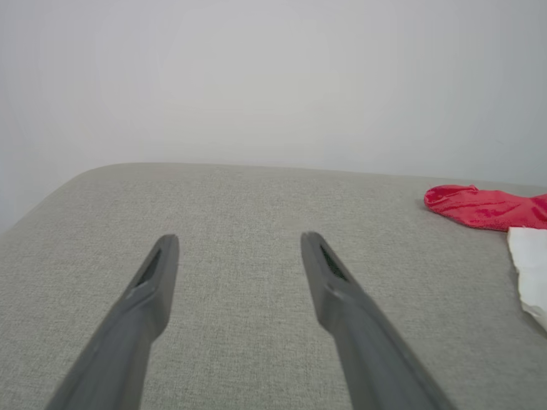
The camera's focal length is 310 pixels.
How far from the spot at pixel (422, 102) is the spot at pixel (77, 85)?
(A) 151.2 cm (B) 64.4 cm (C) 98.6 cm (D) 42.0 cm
B
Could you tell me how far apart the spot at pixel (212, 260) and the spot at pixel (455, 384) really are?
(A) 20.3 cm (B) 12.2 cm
A
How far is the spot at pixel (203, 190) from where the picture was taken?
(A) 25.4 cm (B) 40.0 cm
B
